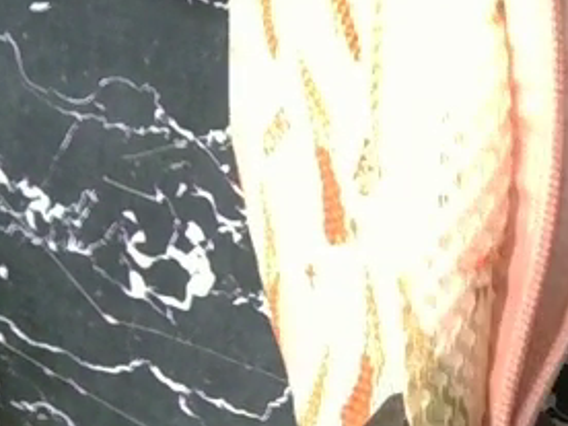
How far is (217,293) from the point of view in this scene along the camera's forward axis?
0.305m

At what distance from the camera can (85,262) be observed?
34.5 centimetres

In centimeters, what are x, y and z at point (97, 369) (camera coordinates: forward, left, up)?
(34.4, 6.6, -5.8)

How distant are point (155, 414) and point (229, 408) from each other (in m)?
0.035

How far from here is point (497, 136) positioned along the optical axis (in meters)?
0.106

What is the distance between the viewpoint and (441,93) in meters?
0.110

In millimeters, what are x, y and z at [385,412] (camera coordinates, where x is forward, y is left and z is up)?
(129, -15, -29)

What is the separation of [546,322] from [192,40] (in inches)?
8.63

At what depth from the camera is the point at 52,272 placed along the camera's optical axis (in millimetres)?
357

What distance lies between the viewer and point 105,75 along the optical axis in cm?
33.3

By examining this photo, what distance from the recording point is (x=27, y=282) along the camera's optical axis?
14.41 inches

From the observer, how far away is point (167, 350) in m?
0.321

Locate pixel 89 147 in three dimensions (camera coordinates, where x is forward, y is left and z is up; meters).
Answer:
(0.340, 0.066, 0.022)

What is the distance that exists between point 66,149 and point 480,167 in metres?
0.261

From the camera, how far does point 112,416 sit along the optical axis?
13.42 inches

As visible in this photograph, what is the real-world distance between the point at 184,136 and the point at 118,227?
0.045 m
